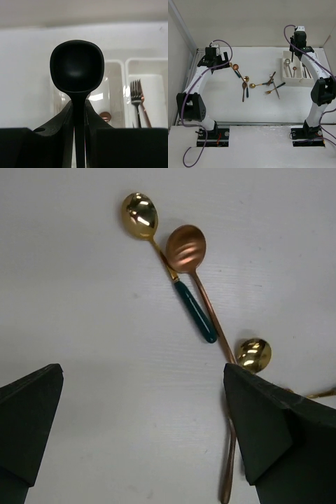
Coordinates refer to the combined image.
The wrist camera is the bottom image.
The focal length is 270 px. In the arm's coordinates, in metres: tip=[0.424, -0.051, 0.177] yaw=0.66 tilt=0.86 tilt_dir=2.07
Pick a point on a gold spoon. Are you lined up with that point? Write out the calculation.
Gold spoon: at (139, 213)
Going straight down, the gripper lands at: (121, 348)
Gap right in the image ≈ 0.018 m
Gap up in the image ≈ 0.139 m
Image right, in the arm's axes = (cos(yaw), sin(yaw)) = (cos(0.66), sin(0.66)) = (0.790, 0.613)
Image up, in the arm's axes = (-sin(yaw), cos(yaw)) = (-0.613, 0.790)
Move = gap right * image right + gap up * image up = 0.018 * (0.790, 0.613) + 0.139 * (-0.613, 0.790) = (-0.071, 0.121) m
Goal = tip + move = (0.424, -0.051) + (-0.071, 0.121) = (0.353, 0.070) m
Length of the move = sqrt((-0.071)^2 + 0.121^2) = 0.140 m
Lined up (within 0.02 m)? 0.140 >= 0.02, so no
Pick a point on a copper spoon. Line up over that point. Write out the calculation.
Copper spoon: at (186, 246)
Going straight down, the gripper lands at: (121, 348)
Gap right in the image ≈ 0.068 m
Gap up in the image ≈ 0.108 m
Image right, in the arm's axes = (cos(yaw), sin(yaw)) = (cos(0.66), sin(0.66)) = (0.790, 0.613)
Image up, in the arm's axes = (-sin(yaw), cos(yaw)) = (-0.613, 0.790)
Move = gap right * image right + gap up * image up = 0.068 * (0.790, 0.613) + 0.108 * (-0.613, 0.790) = (-0.012, 0.127) m
Goal = tip + move = (0.424, -0.051) + (-0.012, 0.127) = (0.412, 0.076) m
Length of the move = sqrt((-0.012)^2 + 0.127^2) = 0.128 m
Already lined up (within 0.02 m)? 0.128 >= 0.02, so no
